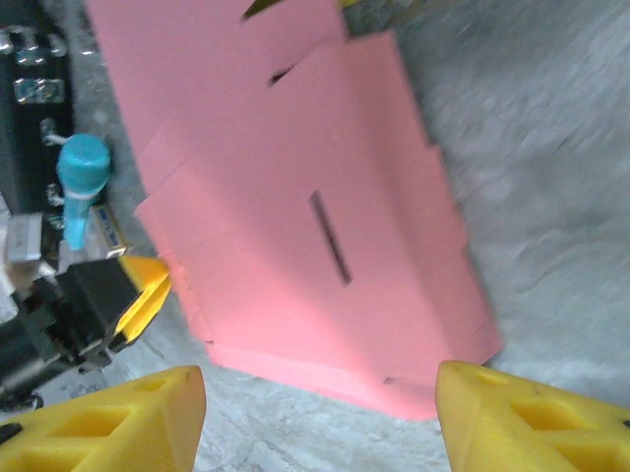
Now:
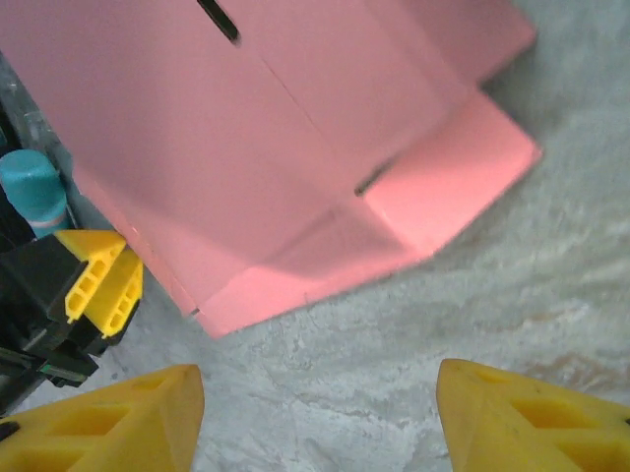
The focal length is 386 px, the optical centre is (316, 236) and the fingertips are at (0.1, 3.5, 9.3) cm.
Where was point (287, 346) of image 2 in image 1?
[276, 414]
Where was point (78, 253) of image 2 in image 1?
[136, 282]
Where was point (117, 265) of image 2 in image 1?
[156, 290]
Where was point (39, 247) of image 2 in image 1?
[105, 270]
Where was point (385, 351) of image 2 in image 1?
[351, 466]
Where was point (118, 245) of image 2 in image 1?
[164, 276]
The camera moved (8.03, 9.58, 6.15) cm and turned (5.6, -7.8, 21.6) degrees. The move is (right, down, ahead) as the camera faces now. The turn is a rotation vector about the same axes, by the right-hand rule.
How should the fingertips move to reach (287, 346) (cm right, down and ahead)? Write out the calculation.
In image 1: (276, 414)
Lens distortion: small
Corrected for the turn = (276, 414) rotated by (-5.6, 7.8, -21.6) degrees = (407, 455)
Disparity in x = 407 − 287 = 120 px
Pixels from centre = 407 − 316 = 91 px
Depth = (focal length × move right − pixels from centre × move ahead) / disparity = (386 × 8.03 − 91 × 6.15) / 120 = (3099.58 − 559.65) / 120 = 2539.93 / 120 = 21.2 cm
Right of the camera = (x − centre x) × depth / focal length = (287 − 316) × 21.2 / 386 = -1.6 cm
Down from the camera = (y − centre y) × depth / focal length = (346 − 236) × 21.2 / 386 = 6.0 cm
Offset = (right, down, depth) − fingertips = (-1.6, 6.0, 21.2) − (0.1, 3.5, 9.3) = (-1.7, 2.5, 11.9) cm
Would the fingertips close on that exact spot? no
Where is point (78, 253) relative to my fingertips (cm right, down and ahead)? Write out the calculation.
In image 1: (136, 282)
Lens distortion: small
Corrected for the turn = (136, 282) rotated by (-5.6, 7.8, -21.6) degrees = (227, 369)
Disparity in x = 227 − 78 = 149 px
Pixels from centre = 227 − 316 = -89 px
Depth = (focal length × move right − pixels from centre × move ahead) / disparity = (386 × 8.03 − (-89) × 6.15) / 149 = (3099.58 − (-547.35)) / 149 = 3646.93 / 149 = 24.5 cm
Right of the camera ≈ -15.3 cm
Down from the camera ≈ 1.1 cm
Offset = (right, down, depth) − fingertips = (-15.3, 1.1, 24.5) − (0.1, 3.5, 9.3) = (-15.4, -2.4, 15.2) cm
Would the fingertips close on that exact spot? no
